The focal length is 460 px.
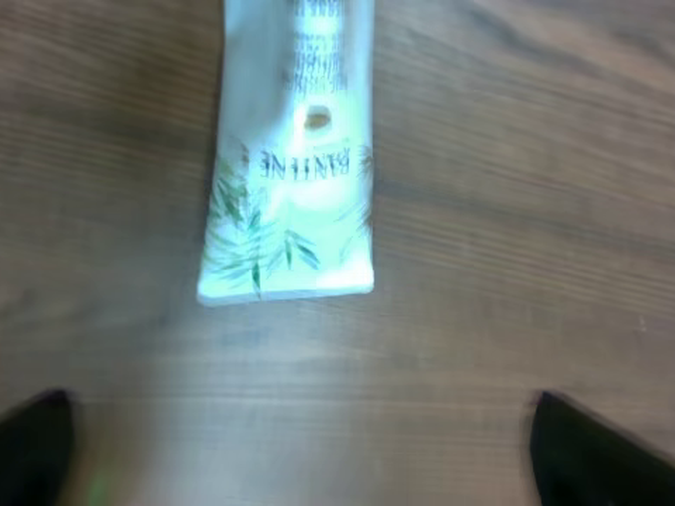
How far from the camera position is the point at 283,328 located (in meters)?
0.226

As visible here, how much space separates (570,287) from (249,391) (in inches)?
6.69

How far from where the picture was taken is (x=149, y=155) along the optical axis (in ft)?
0.590

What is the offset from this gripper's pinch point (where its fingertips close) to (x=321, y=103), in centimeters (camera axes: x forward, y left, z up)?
(4.3, -0.5, 7.9)

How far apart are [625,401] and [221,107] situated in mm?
267

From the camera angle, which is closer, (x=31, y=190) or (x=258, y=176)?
(x=258, y=176)

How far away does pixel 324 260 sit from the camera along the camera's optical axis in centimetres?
17.6

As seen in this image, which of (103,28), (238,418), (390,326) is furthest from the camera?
(238,418)

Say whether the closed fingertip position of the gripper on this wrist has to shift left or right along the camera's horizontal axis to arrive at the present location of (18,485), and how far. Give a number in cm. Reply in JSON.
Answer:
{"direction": "left", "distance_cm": 4.5}

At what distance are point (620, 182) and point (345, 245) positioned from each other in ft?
0.411

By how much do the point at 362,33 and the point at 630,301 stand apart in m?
0.191

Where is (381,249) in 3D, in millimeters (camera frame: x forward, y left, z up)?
(210, -19, 2)

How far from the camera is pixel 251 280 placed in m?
0.174

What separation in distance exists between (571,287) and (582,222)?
34 millimetres

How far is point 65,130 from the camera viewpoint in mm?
172

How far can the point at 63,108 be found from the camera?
16.8 centimetres

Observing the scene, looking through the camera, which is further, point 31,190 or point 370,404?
point 370,404

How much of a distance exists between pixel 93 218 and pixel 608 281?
0.240m

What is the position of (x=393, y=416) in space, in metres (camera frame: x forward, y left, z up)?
(0.261, -0.031, -0.092)

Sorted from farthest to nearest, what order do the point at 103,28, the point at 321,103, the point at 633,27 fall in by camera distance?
1. the point at 633,27
2. the point at 103,28
3. the point at 321,103

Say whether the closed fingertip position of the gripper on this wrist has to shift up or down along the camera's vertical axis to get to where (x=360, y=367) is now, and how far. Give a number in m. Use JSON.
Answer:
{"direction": "down", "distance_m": 0.026}

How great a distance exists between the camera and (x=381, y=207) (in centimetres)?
20.1

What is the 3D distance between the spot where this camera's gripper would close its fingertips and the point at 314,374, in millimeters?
150

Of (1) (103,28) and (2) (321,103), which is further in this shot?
(1) (103,28)

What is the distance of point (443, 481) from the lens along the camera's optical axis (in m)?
0.292

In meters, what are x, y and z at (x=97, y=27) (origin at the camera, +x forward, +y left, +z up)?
(0.157, 0.087, 0.082)

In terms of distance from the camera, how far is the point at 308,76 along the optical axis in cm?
13.2
